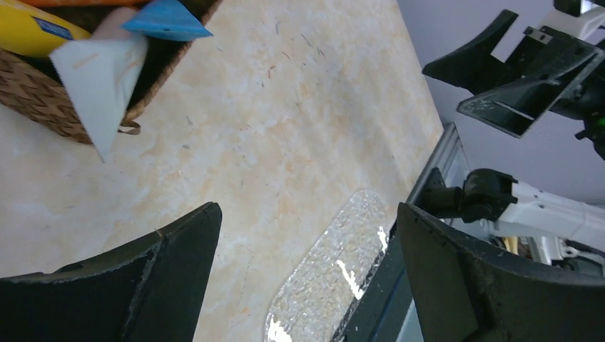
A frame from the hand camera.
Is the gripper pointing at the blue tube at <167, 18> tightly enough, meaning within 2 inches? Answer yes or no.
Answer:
No
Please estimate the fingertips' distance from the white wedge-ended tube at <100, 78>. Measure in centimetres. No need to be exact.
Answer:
I'd put it at 11 centimetres.
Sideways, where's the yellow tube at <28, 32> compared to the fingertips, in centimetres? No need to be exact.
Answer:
13 centimetres to the left or so.
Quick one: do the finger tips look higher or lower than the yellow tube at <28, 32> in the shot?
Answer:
The finger tips are lower in the shot.
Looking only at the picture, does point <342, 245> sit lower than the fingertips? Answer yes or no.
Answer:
Yes.
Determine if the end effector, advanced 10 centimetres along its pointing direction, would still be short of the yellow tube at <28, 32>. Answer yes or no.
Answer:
No
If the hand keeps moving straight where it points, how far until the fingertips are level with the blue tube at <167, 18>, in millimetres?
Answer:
Close to 101 millimetres.
